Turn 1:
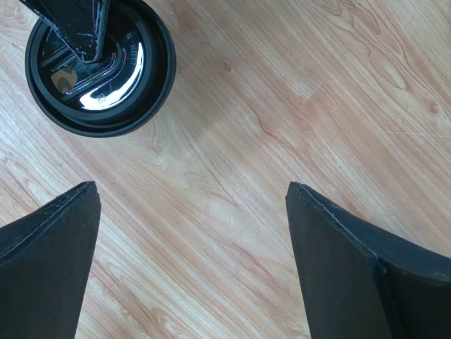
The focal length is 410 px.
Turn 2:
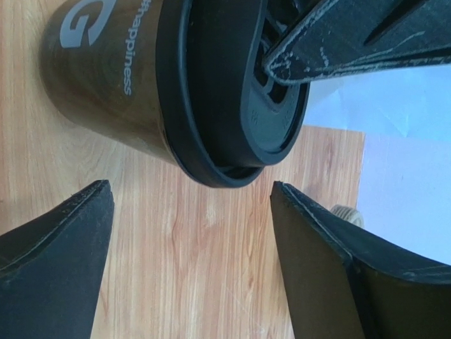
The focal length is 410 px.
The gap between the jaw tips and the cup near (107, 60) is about 5.8 centimetres.
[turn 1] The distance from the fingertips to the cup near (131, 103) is 9.9 centimetres.
